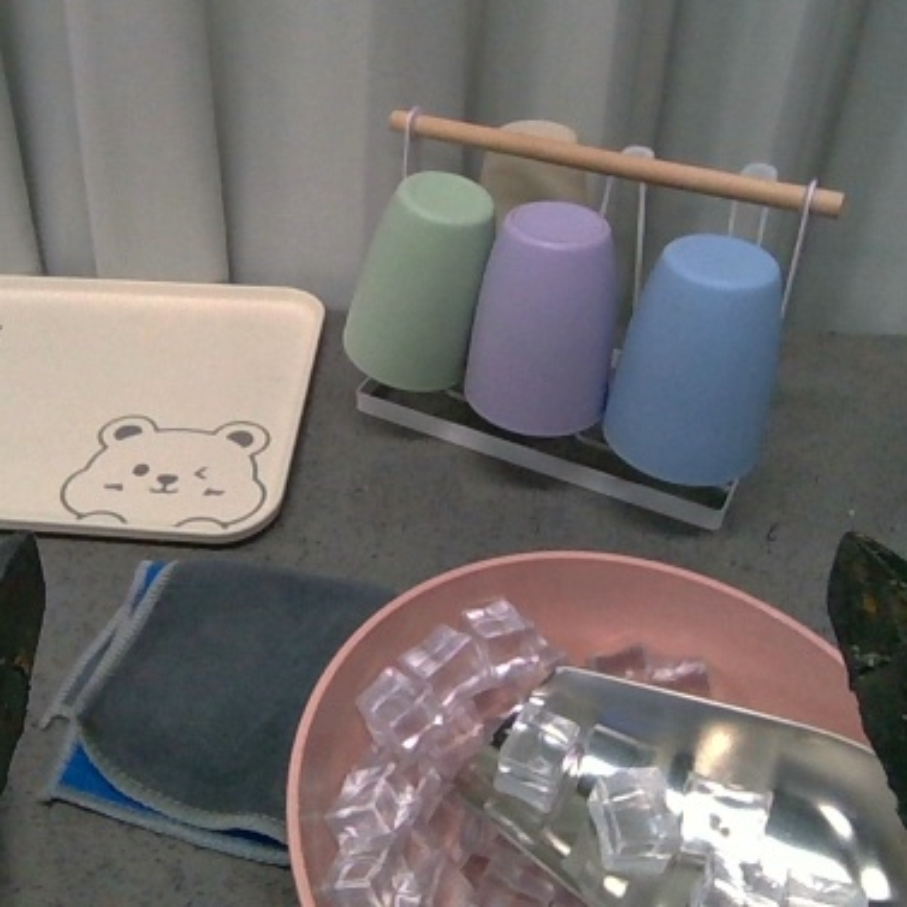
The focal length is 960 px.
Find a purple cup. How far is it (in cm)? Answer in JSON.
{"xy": [544, 318], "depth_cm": 47.3}
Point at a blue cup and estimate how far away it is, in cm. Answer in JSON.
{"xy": [694, 354], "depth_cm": 43.7}
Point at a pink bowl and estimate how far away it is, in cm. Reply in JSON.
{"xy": [340, 713], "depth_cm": 31.8}
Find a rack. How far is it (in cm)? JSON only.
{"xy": [617, 159], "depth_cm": 52.2}
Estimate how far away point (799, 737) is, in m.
0.290
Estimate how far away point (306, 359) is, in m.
0.656
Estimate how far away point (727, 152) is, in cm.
65.9
